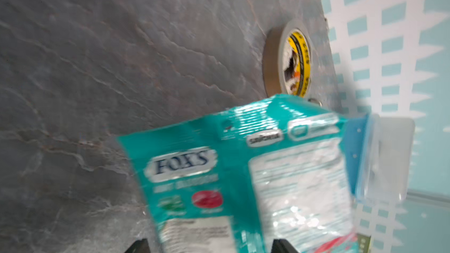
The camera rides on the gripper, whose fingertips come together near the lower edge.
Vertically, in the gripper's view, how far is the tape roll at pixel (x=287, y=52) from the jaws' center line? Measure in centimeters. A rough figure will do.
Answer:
up by 9 centimetres
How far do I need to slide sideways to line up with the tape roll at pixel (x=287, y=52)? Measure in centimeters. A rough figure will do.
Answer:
right by 10 centimetres
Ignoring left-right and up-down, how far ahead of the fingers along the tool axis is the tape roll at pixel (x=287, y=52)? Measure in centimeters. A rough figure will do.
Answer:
18 centimetres
